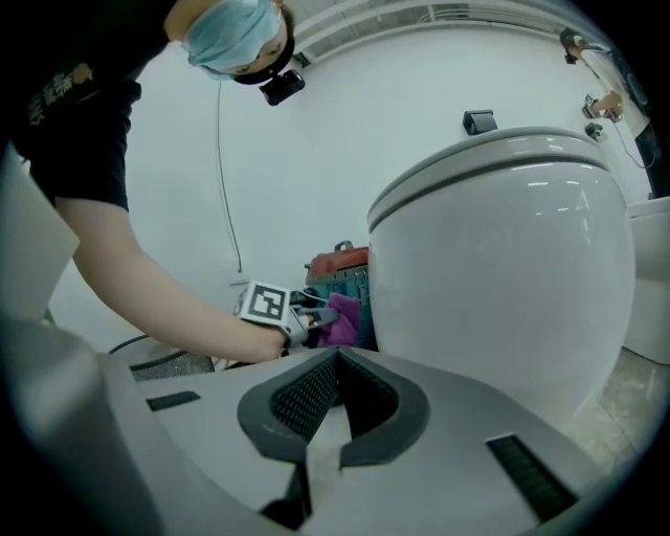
**Checking: how far is point (438, 232) from my camera right now?
(A) 22.9 centimeters
(B) 10.9 centimeters**
B

**Checking: how far is point (313, 161) from my camera right now?
(A) 50.6 centimeters
(B) 105.0 centimeters
(C) 24.4 centimeters**
B

**Checking: how far is point (204, 210) from my camera right now?
(A) 8.7 centimeters
(B) 15.1 centimeters
(C) 45.6 centimeters
(D) 26.2 centimeters**
C

**Checking: how far is point (244, 309) from my camera right now?
(A) 13.9 centimeters
(B) 41.2 centimeters
(C) 28.6 centimeters
(D) 19.9 centimeters**
D

**Checking: how far is the cloth located at (341, 318) from my camera right now?
(A) 49.7 centimeters
(B) 32.8 centimeters**
B

**Checking: how far is point (300, 241) from my camera right now?
(A) 87.6 centimeters
(B) 262.1 centimeters
(C) 126.2 centimeters
(D) 181.9 centimeters**
A

**Point (375, 214) is how far from the camera?
(A) 36.5 centimeters
(B) 18.3 centimeters
(C) 72.6 centimeters
(D) 144.5 centimeters**
B

